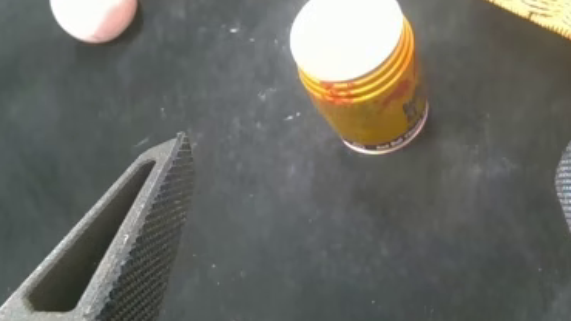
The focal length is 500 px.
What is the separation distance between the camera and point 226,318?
0.323 m

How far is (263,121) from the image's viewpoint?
36.8cm

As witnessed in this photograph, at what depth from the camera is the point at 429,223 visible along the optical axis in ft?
0.966

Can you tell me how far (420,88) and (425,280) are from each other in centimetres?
11.2

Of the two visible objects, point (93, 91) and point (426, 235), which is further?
point (93, 91)

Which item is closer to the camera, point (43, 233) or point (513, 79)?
point (513, 79)

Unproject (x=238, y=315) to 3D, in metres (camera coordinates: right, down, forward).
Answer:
(-0.029, 0.099, 0.320)

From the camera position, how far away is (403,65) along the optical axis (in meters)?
0.257

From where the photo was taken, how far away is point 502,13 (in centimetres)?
32.7

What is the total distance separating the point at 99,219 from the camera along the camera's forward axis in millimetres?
101

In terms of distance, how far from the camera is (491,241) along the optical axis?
277mm

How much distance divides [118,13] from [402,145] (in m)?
0.269

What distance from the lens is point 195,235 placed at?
35.5 cm

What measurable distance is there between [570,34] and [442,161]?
11.4 cm

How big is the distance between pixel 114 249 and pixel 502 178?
0.251m

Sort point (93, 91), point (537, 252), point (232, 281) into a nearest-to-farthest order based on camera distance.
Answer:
point (537, 252), point (232, 281), point (93, 91)

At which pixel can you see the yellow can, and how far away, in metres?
(357, 65), 0.249 metres

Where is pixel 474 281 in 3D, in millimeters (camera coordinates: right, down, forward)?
(107, 69, 272)
